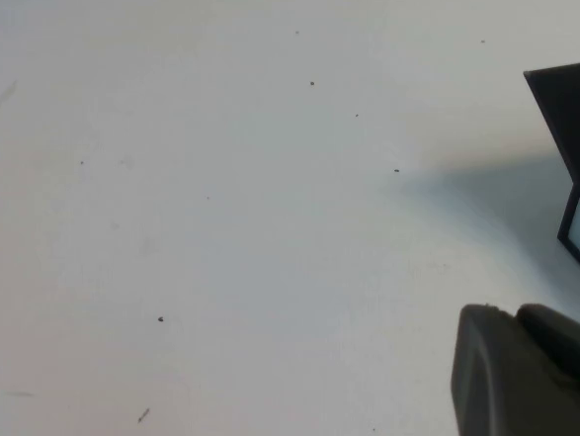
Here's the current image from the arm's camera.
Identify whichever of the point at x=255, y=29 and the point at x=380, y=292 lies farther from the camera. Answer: point at x=255, y=29
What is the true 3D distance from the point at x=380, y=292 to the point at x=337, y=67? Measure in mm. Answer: 207
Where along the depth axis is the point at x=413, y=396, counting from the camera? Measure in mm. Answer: 236
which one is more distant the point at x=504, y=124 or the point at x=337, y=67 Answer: point at x=337, y=67
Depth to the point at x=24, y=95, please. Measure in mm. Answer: 452
